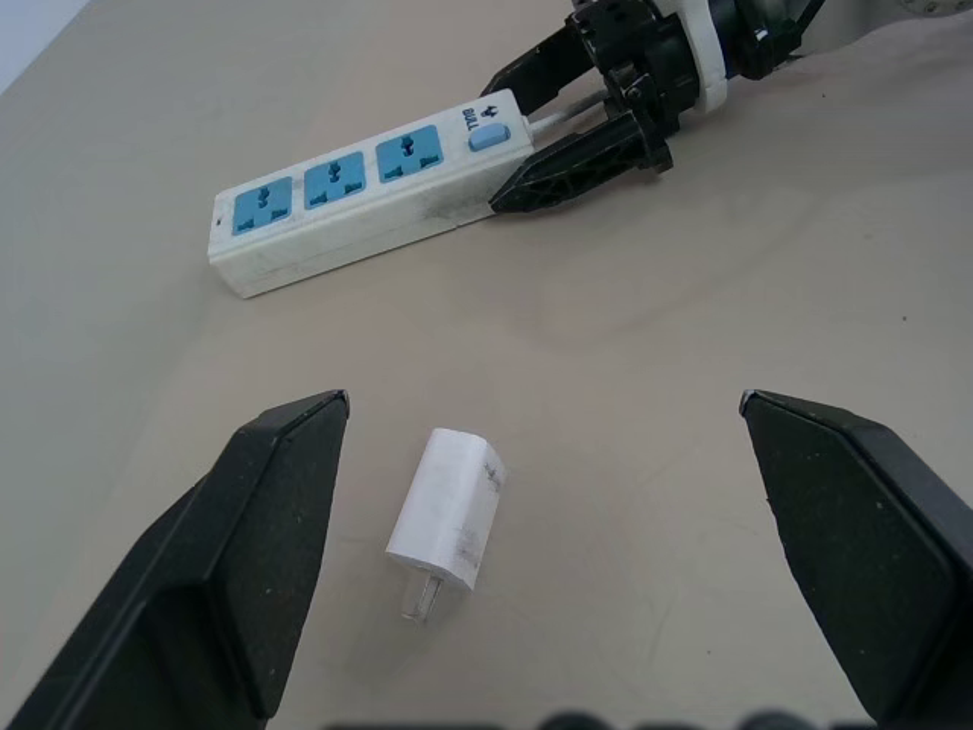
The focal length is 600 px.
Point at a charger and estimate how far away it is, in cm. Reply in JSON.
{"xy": [446, 511], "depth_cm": 18.9}
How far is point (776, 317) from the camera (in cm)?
23.7
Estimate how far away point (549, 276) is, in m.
0.28
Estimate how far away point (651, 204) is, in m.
0.28
